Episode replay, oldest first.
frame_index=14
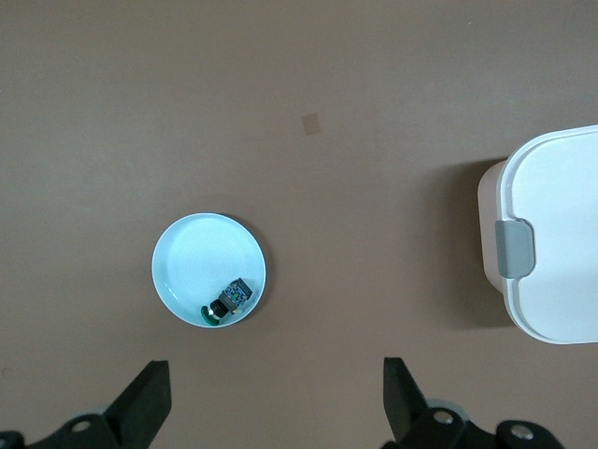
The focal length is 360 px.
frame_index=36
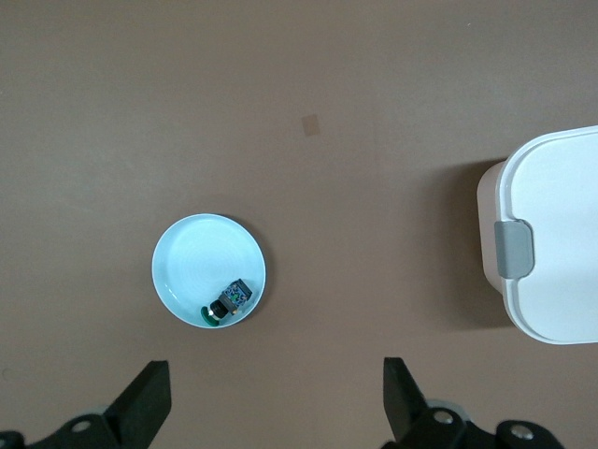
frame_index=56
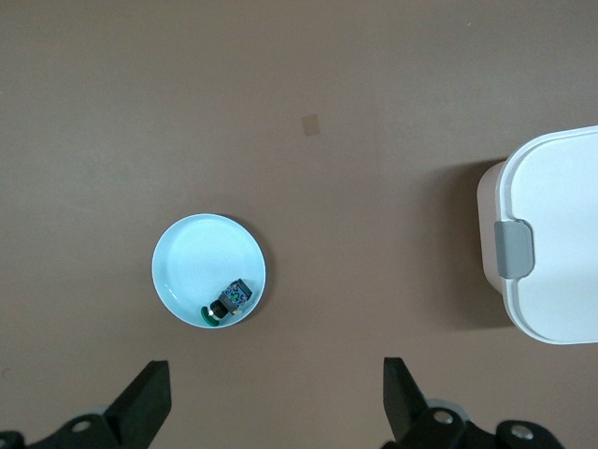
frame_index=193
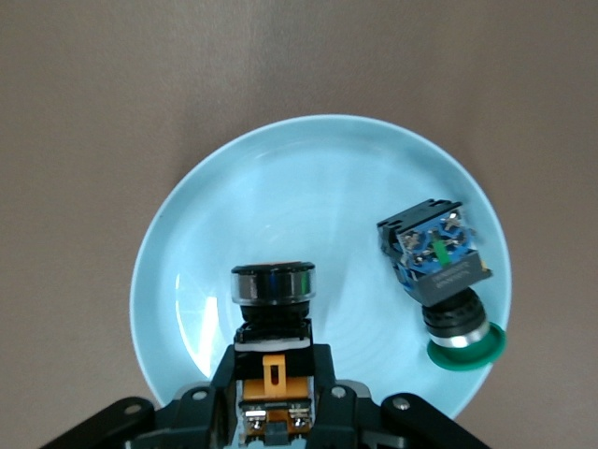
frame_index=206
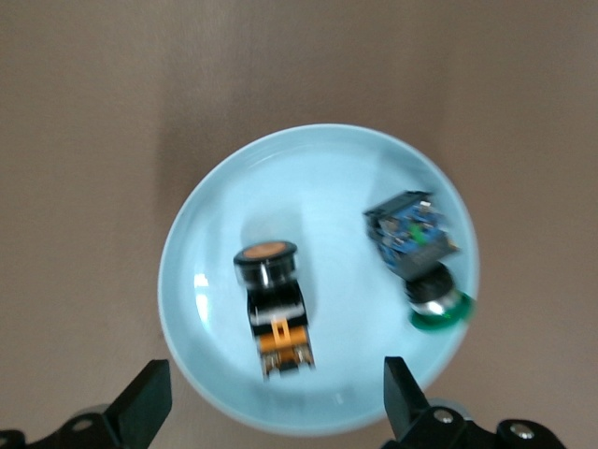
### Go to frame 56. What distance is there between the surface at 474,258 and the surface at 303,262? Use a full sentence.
The Euclidean distance from the surface at 474,258 to the surface at 303,262 measures 26.3 centimetres.

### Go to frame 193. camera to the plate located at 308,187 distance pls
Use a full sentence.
The plate located at 308,187 has a depth from the camera of 17.9 centimetres.

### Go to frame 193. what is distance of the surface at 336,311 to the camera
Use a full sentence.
Measured from the camera, the surface at 336,311 is 19.3 centimetres away.

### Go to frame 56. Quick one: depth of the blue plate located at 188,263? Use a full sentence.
Measured from the camera, the blue plate located at 188,263 is 59.2 centimetres away.

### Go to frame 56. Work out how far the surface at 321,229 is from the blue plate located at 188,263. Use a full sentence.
The straight-line distance between the surface at 321,229 and the blue plate located at 188,263 is 22.5 centimetres.

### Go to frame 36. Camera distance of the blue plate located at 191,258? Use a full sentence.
The estimated depth of the blue plate located at 191,258 from the camera is 59.1 centimetres.

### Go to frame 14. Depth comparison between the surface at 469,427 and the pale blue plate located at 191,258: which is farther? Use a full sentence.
Between the surface at 469,427 and the pale blue plate located at 191,258, the object deeper in the scene is the pale blue plate located at 191,258.

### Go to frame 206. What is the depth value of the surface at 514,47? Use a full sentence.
Seen from the camera, the surface at 514,47 lies at a depth of 21.6 centimetres.

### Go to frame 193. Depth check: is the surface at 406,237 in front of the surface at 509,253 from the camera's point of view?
yes

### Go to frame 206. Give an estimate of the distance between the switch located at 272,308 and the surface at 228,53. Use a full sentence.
The real-world distance between the switch located at 272,308 and the surface at 228,53 is approximately 13.7 centimetres.

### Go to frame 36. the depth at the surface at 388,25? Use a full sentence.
Looking through the camera, the surface at 388,25 is about 52.7 centimetres away.

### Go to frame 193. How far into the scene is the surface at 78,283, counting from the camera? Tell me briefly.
The depth of the surface at 78,283 is 17.9 centimetres.

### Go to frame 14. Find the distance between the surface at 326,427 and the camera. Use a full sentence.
The distance from the camera to the surface at 326,427 is 60.4 centimetres.

